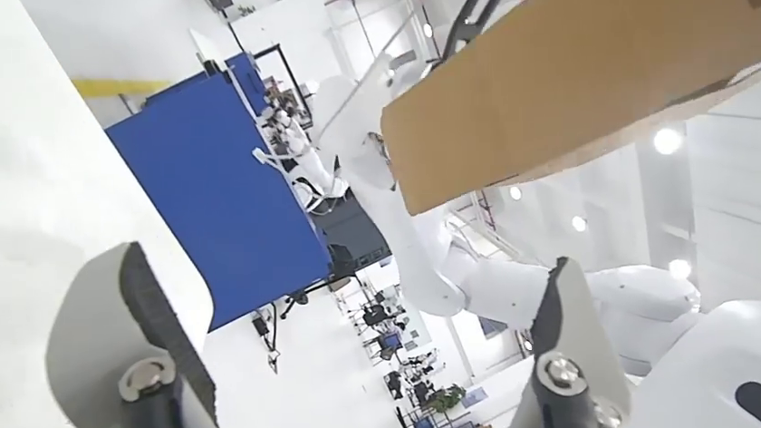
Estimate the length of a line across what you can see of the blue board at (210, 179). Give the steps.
Actual span ≈ 61.9 cm
Opposite edges: (163, 91), (275, 299)
Span in pixels = √((275 - 163)² + (299 - 91)²) = 236 px
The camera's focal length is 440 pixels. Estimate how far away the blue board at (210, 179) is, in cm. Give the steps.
Distance = focal length × actual span / span in pixels = 440 × 61.9 / 236 = 115.4 cm
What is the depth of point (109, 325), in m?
0.085
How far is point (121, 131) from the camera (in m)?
1.059
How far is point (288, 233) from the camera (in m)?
1.222
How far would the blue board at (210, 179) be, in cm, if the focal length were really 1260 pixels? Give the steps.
Distance = focal length × actual span / span in pixels = 1260 × 61.9 / 236 = 330.5 cm
